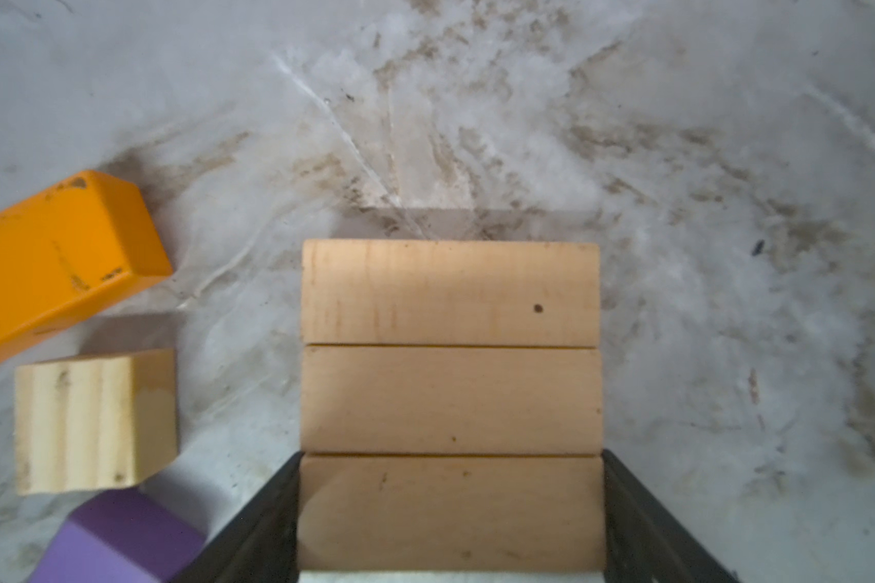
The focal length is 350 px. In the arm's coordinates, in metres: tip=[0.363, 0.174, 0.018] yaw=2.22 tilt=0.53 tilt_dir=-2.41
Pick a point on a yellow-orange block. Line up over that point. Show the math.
Yellow-orange block: pixel (57, 260)
Spot straight below the gripper: (448, 470)
Offset right in the image ≈ -0.098 m
Offset up in the image ≈ 0.053 m
Image right, in the arm's axes = (cos(yaw), sin(yaw)) = (cos(2.22), sin(2.22)) = (-0.605, 0.797)
Image up, in the arm's axes = (-sin(yaw), cos(yaw)) = (-0.797, -0.605)
Move = offset right × image right + offset up × image up = -0.098 × (-0.605, 0.797) + 0.053 × (-0.797, -0.605) = (0.017, -0.110) m
Target = tip + move = (0.363, 0.174) + (0.017, -0.110) = (0.380, 0.064) m
Distance to move = √(0.017² + (-0.110)²) = 0.111 m
Lined up before moving (within 0.02 m)? 0.111 ≥ 0.02, so no
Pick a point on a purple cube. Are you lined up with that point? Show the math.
Purple cube: pixel (116, 537)
Spot straight below the gripper: (448, 470)
Offset right in the image ≈ -0.082 m
Offset up in the image ≈ -0.012 m
Image right, in the arm's axes = (cos(yaw), sin(yaw)) = (cos(2.22), sin(2.22)) = (-0.605, 0.797)
Image up, in the arm's axes = (-sin(yaw), cos(yaw)) = (-0.797, -0.605)
Move = offset right × image right + offset up × image up = -0.082 × (-0.605, 0.797) + (-0.012) × (-0.797, -0.605) = (0.059, -0.058) m
Target = tip + move = (0.363, 0.174) + (0.059, -0.058) = (0.422, 0.116) m
Distance to move = √(0.059² + (-0.058)²) = 0.083 m
Lined up (within 0.02 m)? 0.083 ≥ 0.02, so no
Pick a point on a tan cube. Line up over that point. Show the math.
Tan cube: pixel (92, 420)
Spot straight below the gripper: (448, 470)
Offset right in the image ≈ -0.088 m
Offset up in the image ≈ 0.015 m
Image right, in the arm's axes = (cos(yaw), sin(yaw)) = (cos(2.22), sin(2.22)) = (-0.605, 0.797)
Image up, in the arm's axes = (-sin(yaw), cos(yaw)) = (-0.797, -0.605)
Move = offset right × image right + offset up × image up = -0.088 × (-0.605, 0.797) + 0.015 × (-0.797, -0.605) = (0.041, -0.079) m
Target = tip + move = (0.363, 0.174) + (0.041, -0.079) = (0.404, 0.095) m
Distance to move = √(0.041² + (-0.079)²) = 0.089 m
Lined up before moving (within 0.02 m)? 0.089 ≥ 0.02, so no
